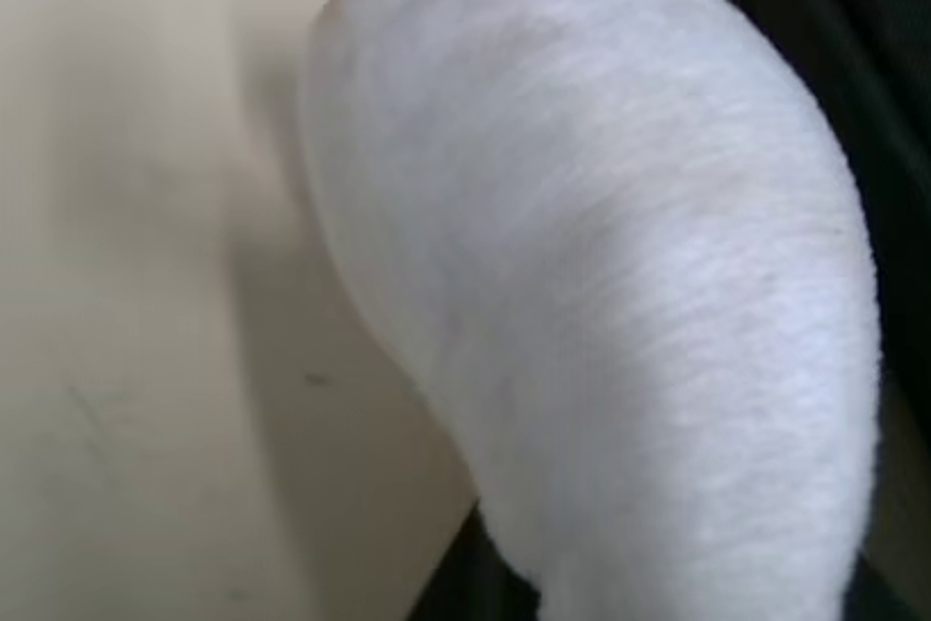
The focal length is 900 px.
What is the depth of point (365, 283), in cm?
7.3
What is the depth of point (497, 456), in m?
0.061
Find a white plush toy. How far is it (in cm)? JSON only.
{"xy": [583, 192], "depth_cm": 6.0}
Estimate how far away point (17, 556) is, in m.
0.092
